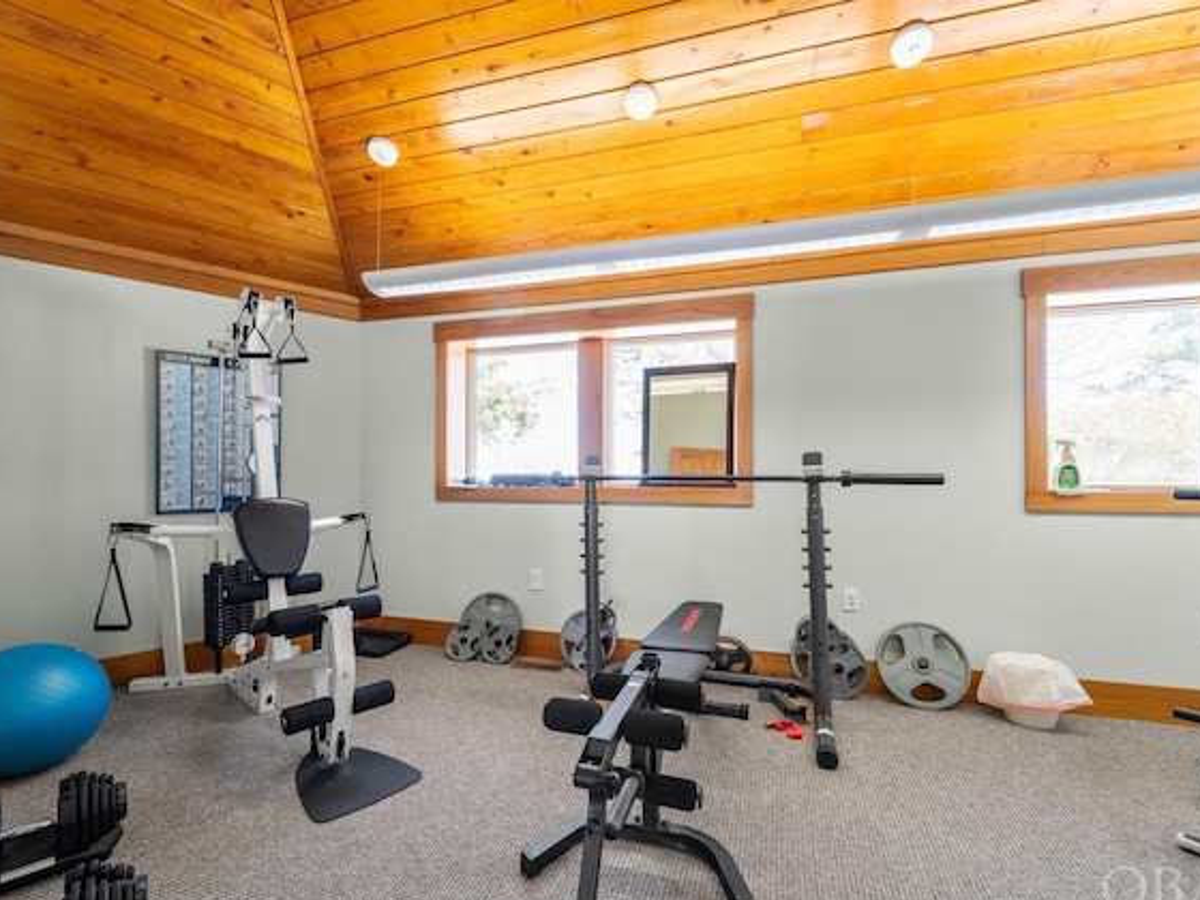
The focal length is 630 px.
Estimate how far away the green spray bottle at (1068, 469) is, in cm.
303.3
